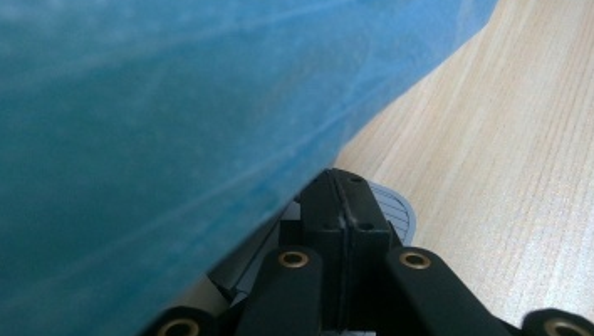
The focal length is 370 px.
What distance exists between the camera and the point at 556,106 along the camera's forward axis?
14.9 centimetres

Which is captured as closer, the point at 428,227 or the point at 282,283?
the point at 282,283

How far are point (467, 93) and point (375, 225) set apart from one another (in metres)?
0.111

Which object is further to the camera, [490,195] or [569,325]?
[490,195]

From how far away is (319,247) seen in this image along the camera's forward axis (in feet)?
0.247

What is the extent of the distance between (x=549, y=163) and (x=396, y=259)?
10.0 centimetres

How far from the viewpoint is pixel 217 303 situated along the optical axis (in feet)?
0.314

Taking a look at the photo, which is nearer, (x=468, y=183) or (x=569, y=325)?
(x=569, y=325)

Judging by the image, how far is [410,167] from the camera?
0.139m

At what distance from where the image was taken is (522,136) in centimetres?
14.1

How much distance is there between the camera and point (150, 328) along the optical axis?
0.055 metres

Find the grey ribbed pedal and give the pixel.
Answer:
(396, 215)

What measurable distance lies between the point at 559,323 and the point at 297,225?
5.0 centimetres

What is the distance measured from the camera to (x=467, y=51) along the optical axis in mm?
178

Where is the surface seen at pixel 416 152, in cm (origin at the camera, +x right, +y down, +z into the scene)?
(4.7, -0.6, 14.3)

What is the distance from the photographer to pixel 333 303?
7.7 cm

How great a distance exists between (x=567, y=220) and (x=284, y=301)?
110 mm

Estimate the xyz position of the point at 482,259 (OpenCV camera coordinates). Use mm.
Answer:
(58, 29, 113)
